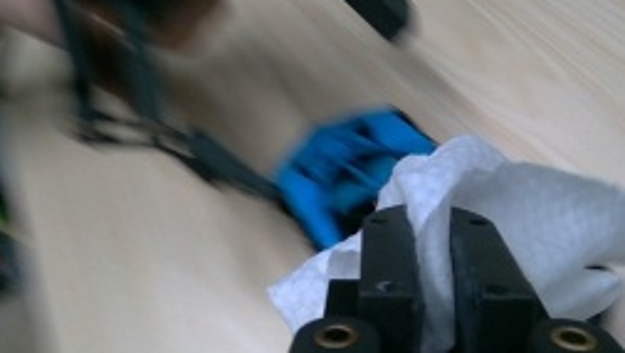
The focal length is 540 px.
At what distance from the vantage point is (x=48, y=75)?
0.359 meters

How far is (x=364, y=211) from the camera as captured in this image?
0.208 meters

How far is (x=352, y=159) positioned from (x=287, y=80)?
0.296ft

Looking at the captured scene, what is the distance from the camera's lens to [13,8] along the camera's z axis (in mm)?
280

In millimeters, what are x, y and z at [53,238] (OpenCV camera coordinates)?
(-125, 31, 273)

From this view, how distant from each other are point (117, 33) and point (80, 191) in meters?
0.113

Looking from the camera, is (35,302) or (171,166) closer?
(35,302)

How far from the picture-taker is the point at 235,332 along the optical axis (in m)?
0.215

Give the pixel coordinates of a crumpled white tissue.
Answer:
(539, 220)

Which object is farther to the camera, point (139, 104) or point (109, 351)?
point (109, 351)

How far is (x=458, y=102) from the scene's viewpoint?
254 millimetres

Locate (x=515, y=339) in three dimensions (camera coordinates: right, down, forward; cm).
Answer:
(2.7, 2.2, 6.8)

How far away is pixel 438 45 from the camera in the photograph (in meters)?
0.281

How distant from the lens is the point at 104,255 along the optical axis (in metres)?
0.258

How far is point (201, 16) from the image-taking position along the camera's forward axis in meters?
0.236

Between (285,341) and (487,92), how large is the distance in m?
0.148

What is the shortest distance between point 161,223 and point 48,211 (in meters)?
0.068

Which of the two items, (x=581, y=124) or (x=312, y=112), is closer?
(x=581, y=124)
